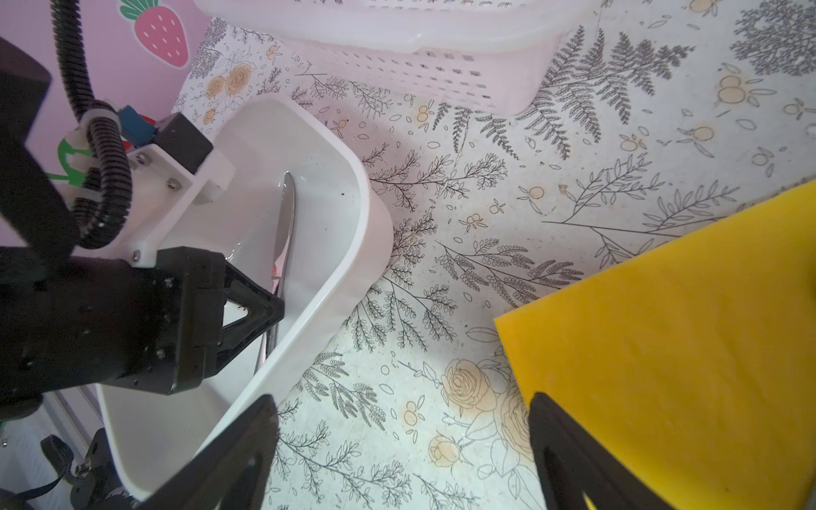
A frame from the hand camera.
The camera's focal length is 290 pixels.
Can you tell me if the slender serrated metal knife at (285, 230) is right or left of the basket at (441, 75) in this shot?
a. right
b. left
b. left
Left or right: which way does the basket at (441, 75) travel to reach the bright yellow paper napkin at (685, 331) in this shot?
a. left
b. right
b. right
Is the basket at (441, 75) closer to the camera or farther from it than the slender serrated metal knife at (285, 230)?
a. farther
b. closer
b. closer
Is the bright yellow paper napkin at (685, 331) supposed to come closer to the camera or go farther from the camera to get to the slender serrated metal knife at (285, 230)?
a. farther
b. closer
a. farther
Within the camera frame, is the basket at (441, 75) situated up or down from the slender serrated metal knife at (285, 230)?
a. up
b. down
a. up
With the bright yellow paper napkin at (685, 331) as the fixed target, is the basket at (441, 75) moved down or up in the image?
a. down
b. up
a. down
